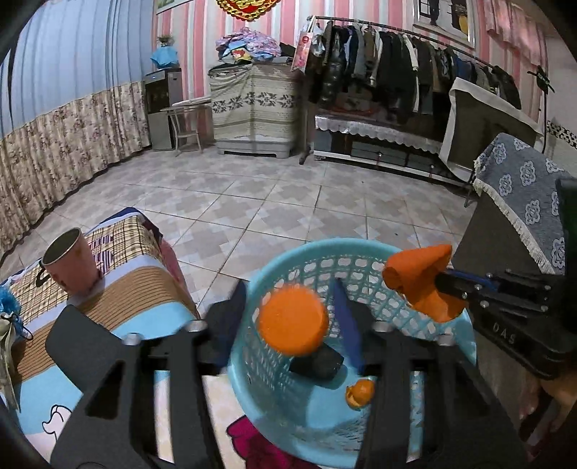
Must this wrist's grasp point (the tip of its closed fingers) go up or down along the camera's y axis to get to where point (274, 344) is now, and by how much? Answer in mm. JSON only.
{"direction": "down", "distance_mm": 19}

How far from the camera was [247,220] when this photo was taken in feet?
3.847

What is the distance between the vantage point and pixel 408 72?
1.178m

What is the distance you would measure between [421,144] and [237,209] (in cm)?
161.0

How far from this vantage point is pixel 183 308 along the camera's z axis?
8.52 inches

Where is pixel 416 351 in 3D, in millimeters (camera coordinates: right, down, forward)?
(47, 44, 62)

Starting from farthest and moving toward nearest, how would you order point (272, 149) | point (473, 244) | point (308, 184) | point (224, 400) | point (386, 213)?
point (272, 149) → point (308, 184) → point (386, 213) → point (473, 244) → point (224, 400)

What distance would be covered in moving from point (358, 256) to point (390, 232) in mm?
968

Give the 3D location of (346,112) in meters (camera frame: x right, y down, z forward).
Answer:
(0.552, -1.108, 1.867)

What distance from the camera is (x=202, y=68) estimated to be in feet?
6.378

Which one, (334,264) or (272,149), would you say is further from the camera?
(272,149)

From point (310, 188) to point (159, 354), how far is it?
1475 millimetres

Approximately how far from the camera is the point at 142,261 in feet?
0.827

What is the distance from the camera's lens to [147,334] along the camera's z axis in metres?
0.173

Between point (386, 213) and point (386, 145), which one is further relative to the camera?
point (386, 145)

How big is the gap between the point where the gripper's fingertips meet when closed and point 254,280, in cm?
9.1

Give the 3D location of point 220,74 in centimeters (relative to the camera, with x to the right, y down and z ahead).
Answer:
(-59.6, -137.2, 155.9)

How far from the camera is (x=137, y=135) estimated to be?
7.055 ft

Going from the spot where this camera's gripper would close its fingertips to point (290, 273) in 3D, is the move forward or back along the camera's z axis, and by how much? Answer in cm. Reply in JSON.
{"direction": "forward", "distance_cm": 12.0}

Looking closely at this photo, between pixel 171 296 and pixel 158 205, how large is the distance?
4.301ft

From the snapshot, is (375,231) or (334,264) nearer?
(334,264)

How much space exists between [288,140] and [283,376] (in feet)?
6.151

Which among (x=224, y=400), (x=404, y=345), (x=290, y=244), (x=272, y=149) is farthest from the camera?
(x=272, y=149)

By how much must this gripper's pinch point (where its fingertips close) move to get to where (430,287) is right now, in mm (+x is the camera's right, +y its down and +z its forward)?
(124, 16, 31)

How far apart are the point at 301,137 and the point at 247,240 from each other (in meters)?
1.402

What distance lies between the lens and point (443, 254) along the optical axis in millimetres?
154

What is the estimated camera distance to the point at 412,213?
4.232 ft
